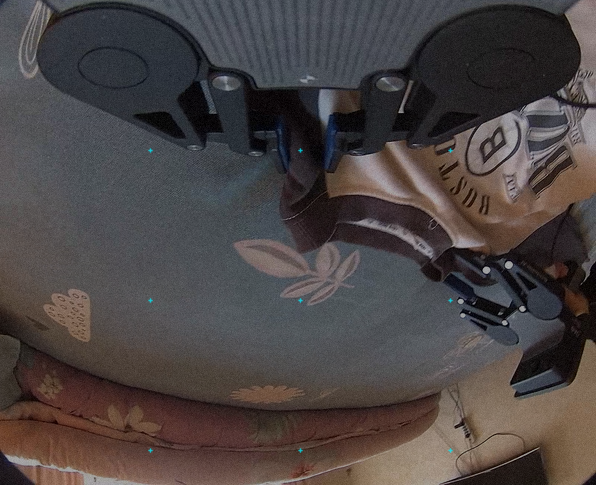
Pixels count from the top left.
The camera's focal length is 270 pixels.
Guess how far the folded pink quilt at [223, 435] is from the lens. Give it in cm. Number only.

47.1

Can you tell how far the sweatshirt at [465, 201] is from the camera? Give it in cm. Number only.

20.5

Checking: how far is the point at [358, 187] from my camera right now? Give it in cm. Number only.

15.5

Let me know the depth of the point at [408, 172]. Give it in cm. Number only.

15.7

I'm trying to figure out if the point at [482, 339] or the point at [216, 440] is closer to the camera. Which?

point at [216, 440]

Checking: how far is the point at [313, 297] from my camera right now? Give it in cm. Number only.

26.3

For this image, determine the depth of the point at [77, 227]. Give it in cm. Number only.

15.6

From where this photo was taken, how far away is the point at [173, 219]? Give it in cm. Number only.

17.2

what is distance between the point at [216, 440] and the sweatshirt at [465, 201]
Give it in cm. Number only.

64.7

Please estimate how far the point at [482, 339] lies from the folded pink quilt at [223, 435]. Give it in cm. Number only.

65.1

